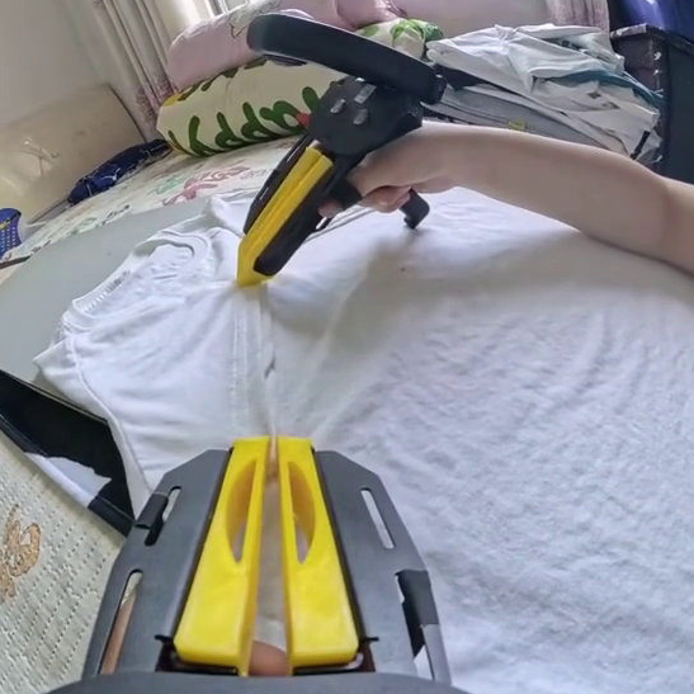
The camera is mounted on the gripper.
Judge whether the surface at (275, 399) lies more than 60 centimetres away from the camera.
No
Along the viewing direction, how far away is the surface at (180, 207) (cm)?
97.4
Determine the distance from the surface at (140, 364) to the surface at (176, 174). In cm, please.
164.7
What distance is there between the surface at (275, 399) and the surface at (180, 207) (cm)?
90.2
Judge whether the surface at (114, 150) lies more than 200 centimetres away from the camera.
Yes
The surface at (140, 364) — depth (cm)?
41.5
